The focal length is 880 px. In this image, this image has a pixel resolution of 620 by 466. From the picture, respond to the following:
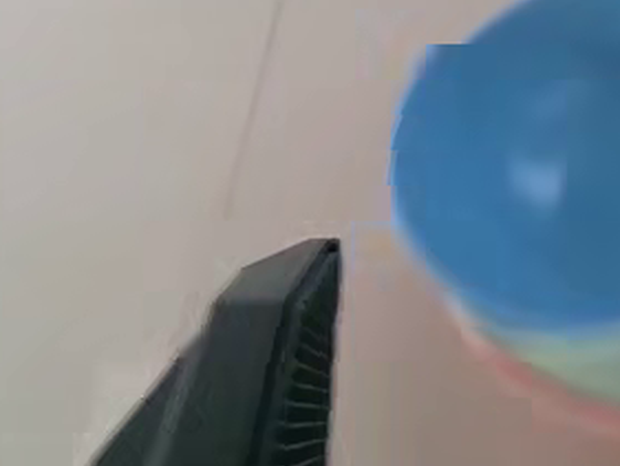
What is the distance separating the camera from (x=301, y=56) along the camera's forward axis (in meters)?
0.43

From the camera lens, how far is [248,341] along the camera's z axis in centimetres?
7.4

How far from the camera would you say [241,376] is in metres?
0.07

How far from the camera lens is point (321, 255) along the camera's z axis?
0.09 metres

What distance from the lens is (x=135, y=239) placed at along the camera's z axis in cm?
40.4

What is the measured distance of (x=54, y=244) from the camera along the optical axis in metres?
0.43

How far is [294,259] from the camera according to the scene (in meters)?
0.09

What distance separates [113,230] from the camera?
1.363 ft
